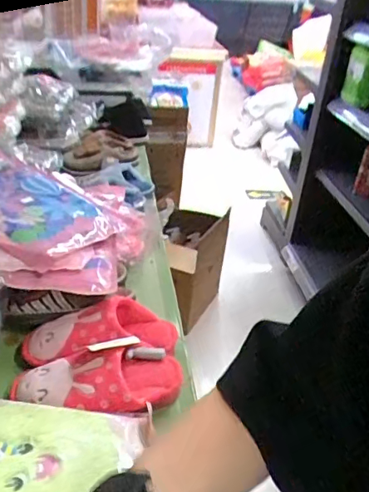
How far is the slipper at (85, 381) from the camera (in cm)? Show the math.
Edge pixels: (12, 382), (183, 382)
Actual size across the line of sight ≈ 20.6 cm
Size in pixels = 183 − 12 = 171 px
Focal length ≈ 500 px
Distance = focal length × actual size ÷ size in pixels = 500 × 20.6 ÷ 171 = 60.2 cm
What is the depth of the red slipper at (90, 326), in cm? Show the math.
Edge pixels: (21, 347), (178, 331)
Actual size across the line of sight ≈ 21.1 cm
Size in pixels = √((178 − 21)² + (347 − 331)²) = 158 px
Distance = focal length × actual size ÷ size in pixels = 500 × 21.1 ÷ 158 = 66.8 cm
